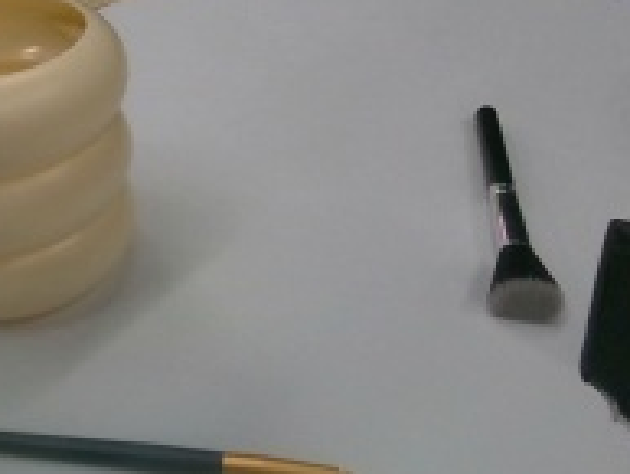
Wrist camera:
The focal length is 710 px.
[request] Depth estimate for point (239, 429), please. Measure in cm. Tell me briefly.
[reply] Point (239, 429) has a depth from the camera of 23.2 cm.
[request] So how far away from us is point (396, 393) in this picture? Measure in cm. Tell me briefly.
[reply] Point (396, 393) sits 25.3 cm from the camera.
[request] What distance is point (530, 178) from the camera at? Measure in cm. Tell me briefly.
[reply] The depth of point (530, 178) is 36.4 cm.
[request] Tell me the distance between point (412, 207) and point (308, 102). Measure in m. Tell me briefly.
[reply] The real-world distance between point (412, 207) and point (308, 102) is approximately 0.101 m.
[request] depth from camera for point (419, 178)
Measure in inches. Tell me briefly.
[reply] The depth of point (419, 178) is 14.0 in.
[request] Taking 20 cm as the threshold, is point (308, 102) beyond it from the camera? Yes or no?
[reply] Yes
